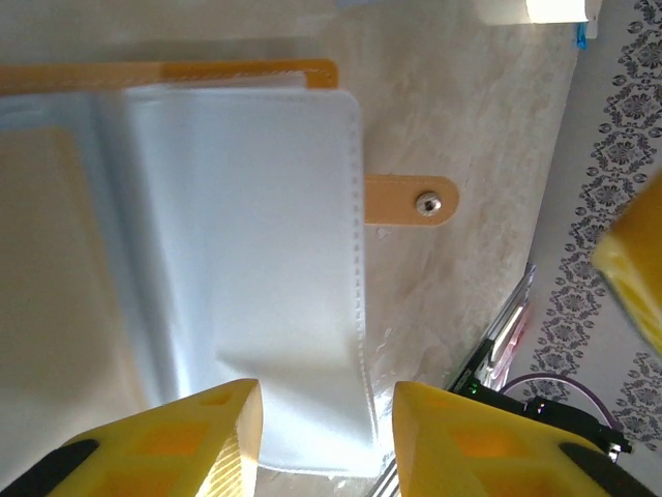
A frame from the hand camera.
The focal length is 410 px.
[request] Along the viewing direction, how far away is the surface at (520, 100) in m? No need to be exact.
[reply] 0.34 m.
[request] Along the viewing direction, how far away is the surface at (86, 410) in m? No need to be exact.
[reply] 0.09 m.
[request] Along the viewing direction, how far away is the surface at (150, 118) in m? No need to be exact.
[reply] 0.09 m.
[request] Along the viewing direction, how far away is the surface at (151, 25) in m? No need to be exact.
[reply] 0.09 m.
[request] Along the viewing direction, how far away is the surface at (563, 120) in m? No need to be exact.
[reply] 0.56 m.
